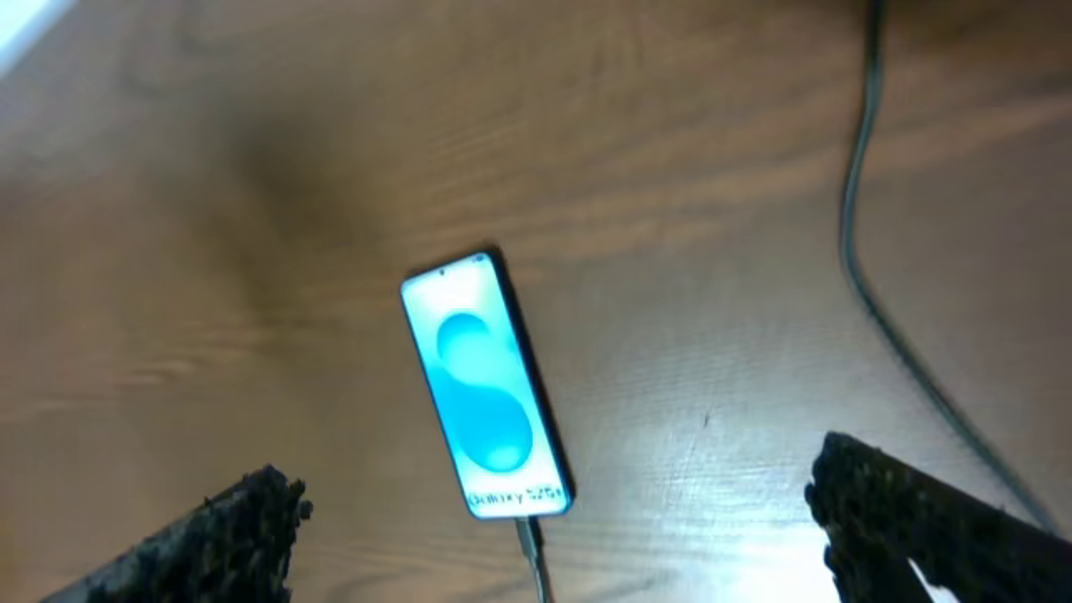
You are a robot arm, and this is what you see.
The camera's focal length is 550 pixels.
Operator: What depth does the camera see the phone at (474, 350) at?
Robot: Maybe 324mm.
Operator: how long is the thing, the phone at (474, 350)
Robot: Roughly 158mm at its longest.
